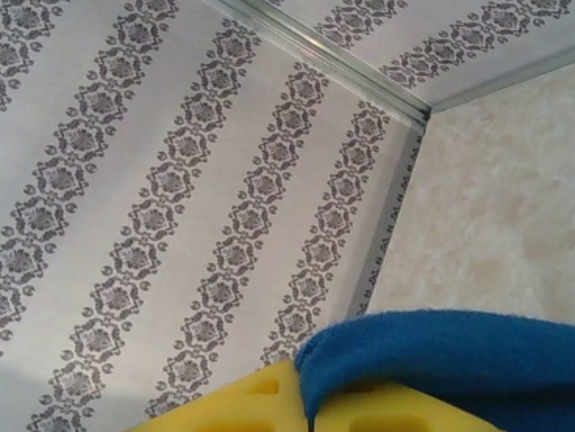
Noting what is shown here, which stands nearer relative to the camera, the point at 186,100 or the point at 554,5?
the point at 554,5

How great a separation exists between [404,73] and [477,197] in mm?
285

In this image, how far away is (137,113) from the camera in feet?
2.438

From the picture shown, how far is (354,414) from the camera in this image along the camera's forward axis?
0.071 metres

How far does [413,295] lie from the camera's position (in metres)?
0.700

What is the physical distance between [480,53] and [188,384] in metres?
0.636

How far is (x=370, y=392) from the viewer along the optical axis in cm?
7.7

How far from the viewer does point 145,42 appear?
2.464 ft

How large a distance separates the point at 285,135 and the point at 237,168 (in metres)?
0.100

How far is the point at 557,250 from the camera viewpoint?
51.7cm

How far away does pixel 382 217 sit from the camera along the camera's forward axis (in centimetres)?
88.9

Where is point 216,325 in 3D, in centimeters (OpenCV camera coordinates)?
(-10.5, 16.2, 77.5)

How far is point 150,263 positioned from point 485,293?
0.450 meters

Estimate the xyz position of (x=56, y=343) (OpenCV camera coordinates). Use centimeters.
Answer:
(-30.4, 16.8, 69.0)

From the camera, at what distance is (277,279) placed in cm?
81.7

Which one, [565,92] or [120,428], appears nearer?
[565,92]

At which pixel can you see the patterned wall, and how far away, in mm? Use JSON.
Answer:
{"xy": [79, 200], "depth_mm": 708}
